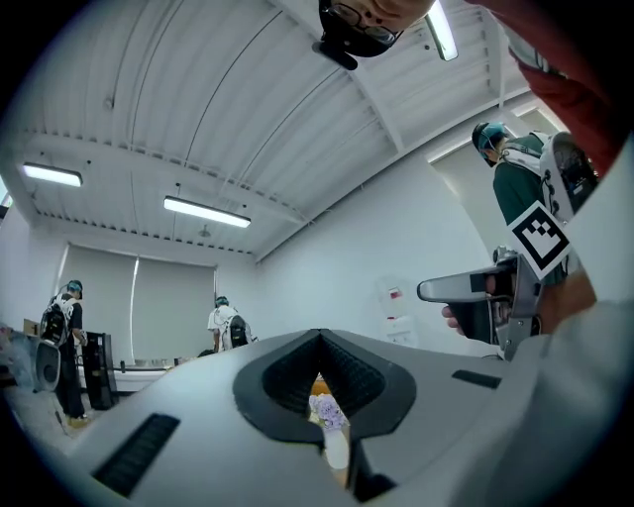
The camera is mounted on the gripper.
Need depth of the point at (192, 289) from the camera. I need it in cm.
245.0 cm

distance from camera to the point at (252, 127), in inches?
47.2 in

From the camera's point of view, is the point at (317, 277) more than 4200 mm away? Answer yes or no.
no

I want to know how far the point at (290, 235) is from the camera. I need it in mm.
2971 mm

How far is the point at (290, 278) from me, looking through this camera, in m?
2.940 m

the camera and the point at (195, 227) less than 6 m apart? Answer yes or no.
yes

